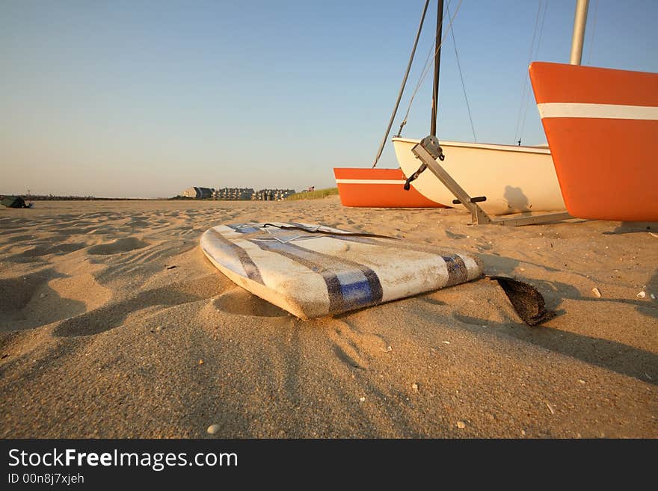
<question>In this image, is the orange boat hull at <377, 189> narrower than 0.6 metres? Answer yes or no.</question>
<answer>Yes</answer>
